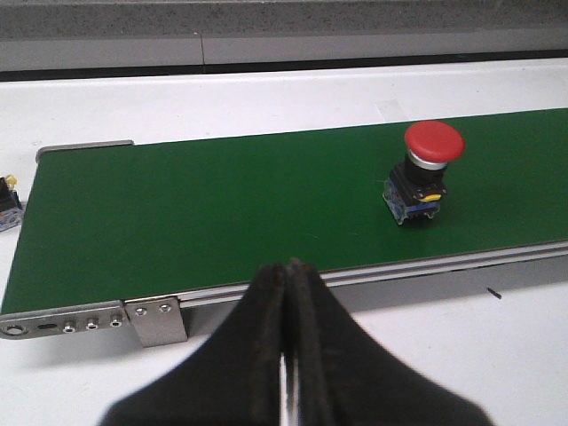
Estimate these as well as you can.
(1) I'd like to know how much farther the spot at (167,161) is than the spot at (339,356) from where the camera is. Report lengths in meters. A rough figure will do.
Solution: 0.30
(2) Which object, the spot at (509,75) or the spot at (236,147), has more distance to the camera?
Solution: spot at (509,75)
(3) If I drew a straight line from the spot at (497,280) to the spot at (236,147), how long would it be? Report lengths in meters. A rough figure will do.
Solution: 0.26
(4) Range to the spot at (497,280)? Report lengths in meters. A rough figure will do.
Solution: 0.39
